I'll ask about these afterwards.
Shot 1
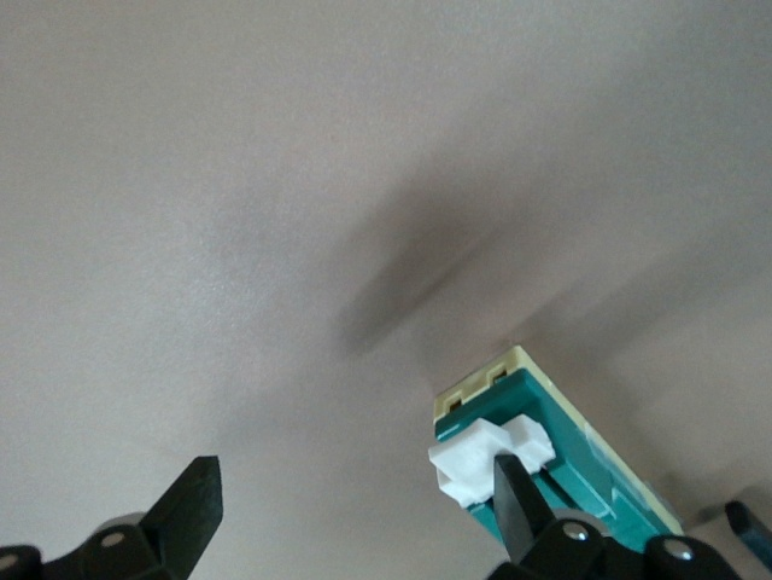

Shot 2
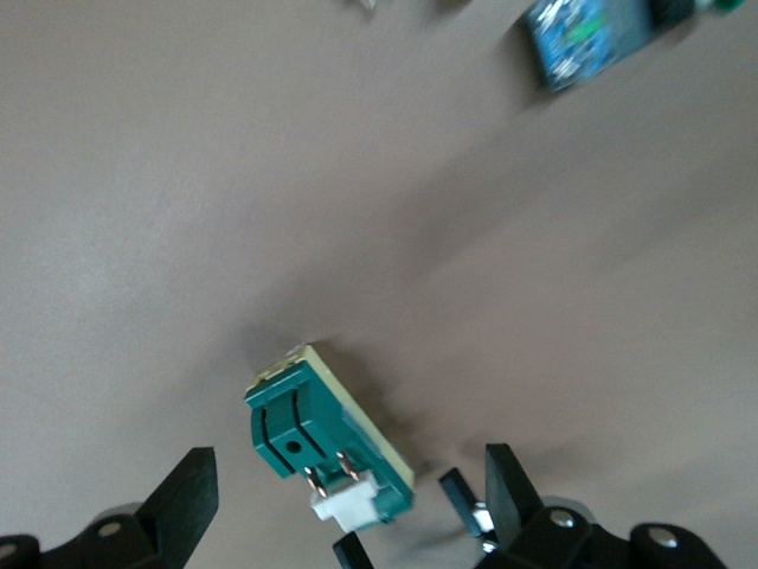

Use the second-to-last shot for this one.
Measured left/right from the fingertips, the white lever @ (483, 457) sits 41 millimeters right.
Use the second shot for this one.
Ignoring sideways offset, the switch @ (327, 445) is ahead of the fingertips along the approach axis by 77 millimeters.
